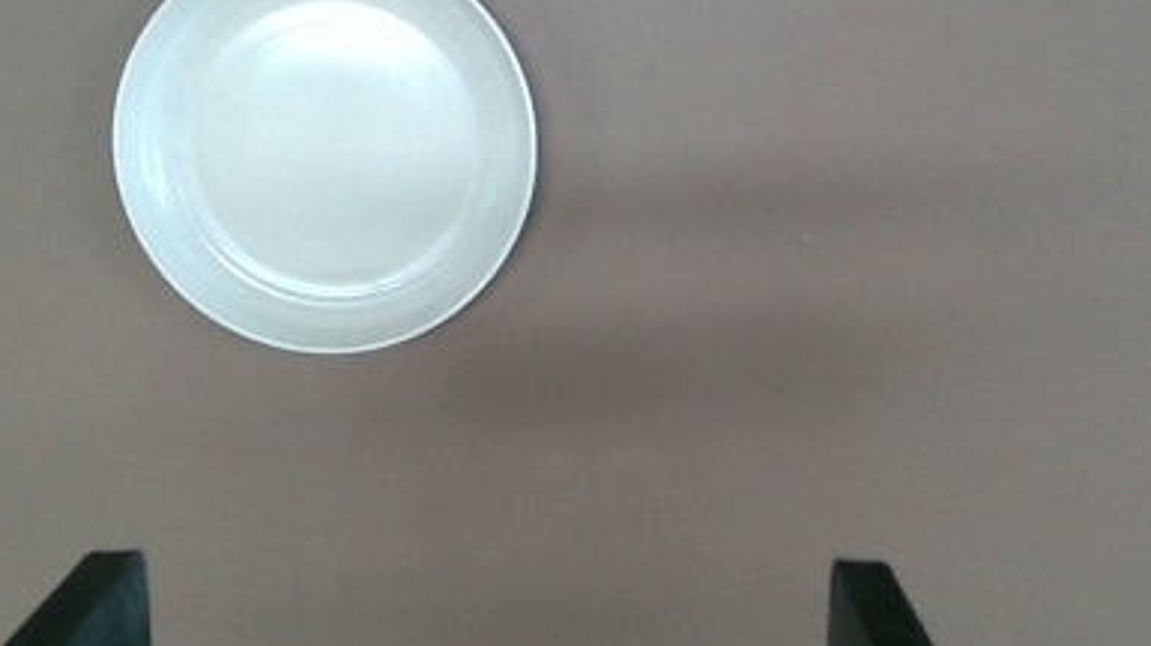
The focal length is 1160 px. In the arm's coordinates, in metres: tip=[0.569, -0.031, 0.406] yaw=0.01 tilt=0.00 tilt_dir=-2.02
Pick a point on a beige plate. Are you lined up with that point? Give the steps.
Beige plate: at (324, 142)
Spot straight below the gripper: (545, 188)
Error right in the image: about -0.107 m
Error up in the image: about 0.025 m
Image right, in the arm's axes = (cos(yaw), sin(yaw)) = (cos(0.01), sin(0.01)) = (1.000, 0.010)
Image up, in the arm's axes = (-sin(yaw), cos(yaw)) = (-0.010, 1.000)
Move = error right * image right + error up * image up = -0.107 * (1.000, 0.010) + 0.025 * (-0.010, 1.000) = (-0.107, 0.024) m
Goal = tip + move = (0.569, -0.031) + (-0.107, 0.024) = (0.462, -0.007) m
Distance to move = sqrt((-0.107)^2 + 0.024^2) = 0.110 m
Lined up (within 0.02 m)? 0.110 >= 0.02, so no
